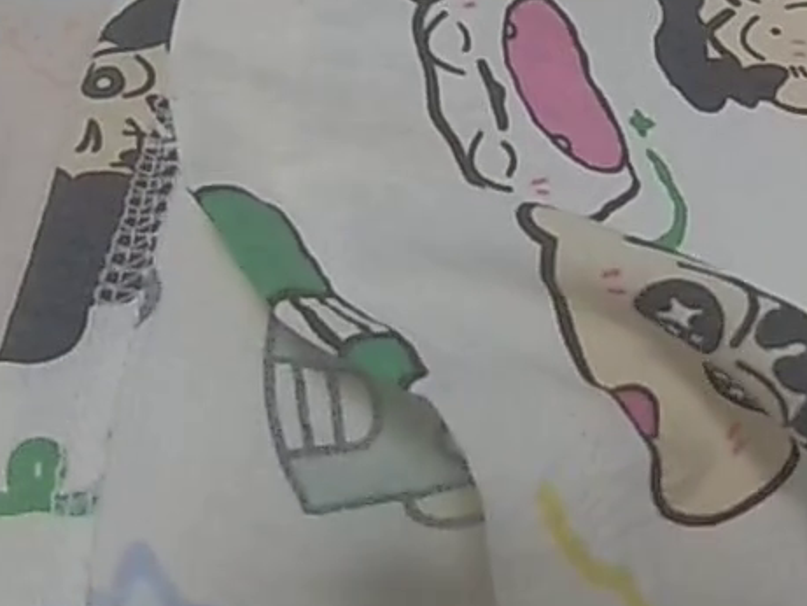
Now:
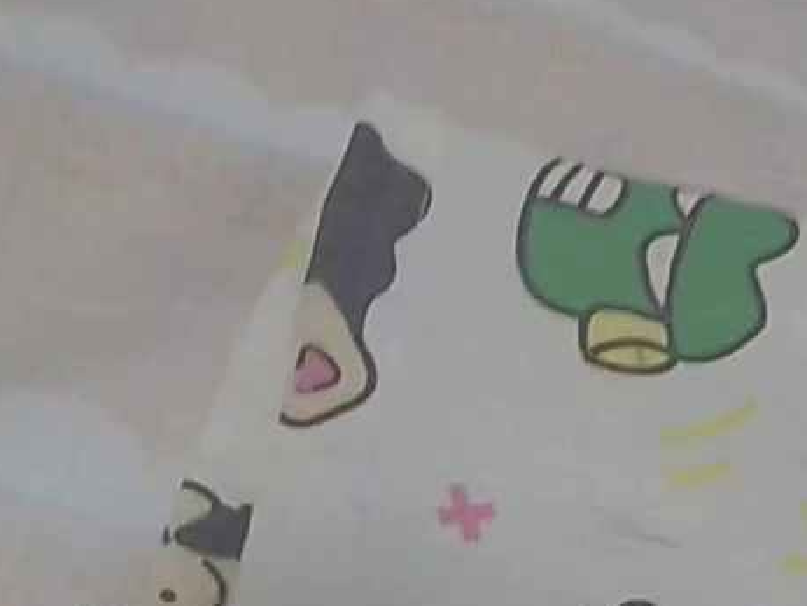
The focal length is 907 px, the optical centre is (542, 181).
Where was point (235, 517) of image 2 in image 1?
out of view
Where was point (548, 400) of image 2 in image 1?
out of view
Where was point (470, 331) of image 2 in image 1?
out of view
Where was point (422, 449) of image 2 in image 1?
out of view
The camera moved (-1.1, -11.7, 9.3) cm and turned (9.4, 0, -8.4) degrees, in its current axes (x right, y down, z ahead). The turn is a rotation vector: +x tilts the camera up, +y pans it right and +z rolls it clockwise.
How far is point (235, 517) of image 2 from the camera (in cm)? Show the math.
In image 1: out of view, so can't triangulate
Depth by eye ≈ 11.2 cm
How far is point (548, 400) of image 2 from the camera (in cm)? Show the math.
In image 1: out of view, so can't triangulate
Depth by eye ≈ 13.7 cm
